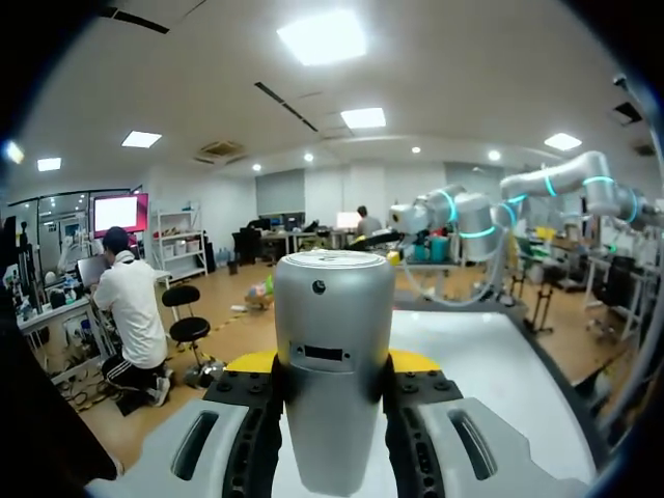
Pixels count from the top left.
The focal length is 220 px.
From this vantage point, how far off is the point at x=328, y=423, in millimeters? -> 75 mm
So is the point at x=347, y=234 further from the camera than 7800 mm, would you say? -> No
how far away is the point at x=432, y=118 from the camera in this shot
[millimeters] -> 2642 mm
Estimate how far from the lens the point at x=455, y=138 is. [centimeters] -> 319.2 cm
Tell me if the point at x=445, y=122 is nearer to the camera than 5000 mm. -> Yes
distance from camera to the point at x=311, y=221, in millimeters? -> 5303 mm
